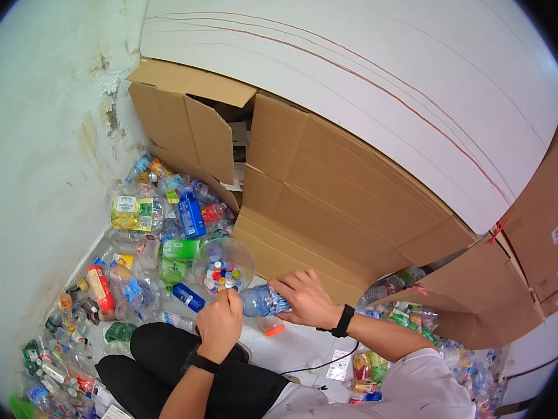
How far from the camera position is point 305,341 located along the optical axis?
81.7cm

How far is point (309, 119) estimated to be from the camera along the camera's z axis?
440 millimetres

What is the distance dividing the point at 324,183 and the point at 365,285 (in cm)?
57.5

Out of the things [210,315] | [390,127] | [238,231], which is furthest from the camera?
[238,231]

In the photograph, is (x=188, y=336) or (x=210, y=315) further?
(x=188, y=336)

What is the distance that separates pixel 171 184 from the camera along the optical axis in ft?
2.57

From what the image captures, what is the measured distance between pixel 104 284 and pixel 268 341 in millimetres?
743

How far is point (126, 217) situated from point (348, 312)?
833 mm

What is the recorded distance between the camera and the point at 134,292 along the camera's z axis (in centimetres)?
60.7

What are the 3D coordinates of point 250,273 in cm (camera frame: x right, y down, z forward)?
(-10.3, 23.5, 76.2)

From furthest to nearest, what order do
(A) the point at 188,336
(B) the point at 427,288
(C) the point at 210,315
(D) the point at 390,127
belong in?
1. (B) the point at 427,288
2. (A) the point at 188,336
3. (D) the point at 390,127
4. (C) the point at 210,315

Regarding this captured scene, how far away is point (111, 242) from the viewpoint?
0.81 metres

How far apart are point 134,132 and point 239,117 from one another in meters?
0.44

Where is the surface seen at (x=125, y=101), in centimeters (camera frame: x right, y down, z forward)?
(-54.7, -39.9, 55.4)

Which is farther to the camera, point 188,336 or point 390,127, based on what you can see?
point 188,336

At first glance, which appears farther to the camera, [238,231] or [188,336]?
[238,231]

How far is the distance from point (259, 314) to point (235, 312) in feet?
0.24

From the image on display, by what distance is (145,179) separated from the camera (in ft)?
2.53

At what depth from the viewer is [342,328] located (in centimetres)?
34.8

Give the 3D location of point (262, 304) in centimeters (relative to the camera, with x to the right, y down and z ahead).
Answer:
(-3.1, 18.4, 38.6)

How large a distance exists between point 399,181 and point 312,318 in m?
0.35

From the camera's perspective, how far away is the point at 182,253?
759 millimetres

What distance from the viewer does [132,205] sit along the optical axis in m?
0.71
